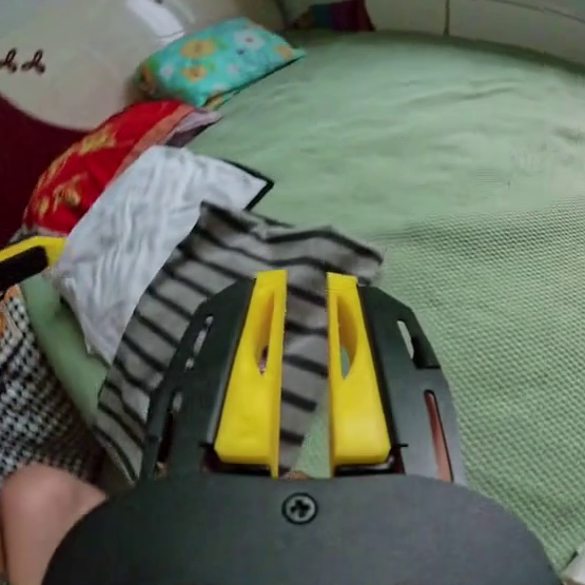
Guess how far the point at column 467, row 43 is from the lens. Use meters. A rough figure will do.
0.90 m.
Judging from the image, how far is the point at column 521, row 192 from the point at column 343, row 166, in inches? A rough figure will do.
14 in.
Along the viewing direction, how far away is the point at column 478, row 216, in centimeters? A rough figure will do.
41 cm.
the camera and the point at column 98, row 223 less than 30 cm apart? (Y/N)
N.
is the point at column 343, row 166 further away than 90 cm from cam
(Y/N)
N.
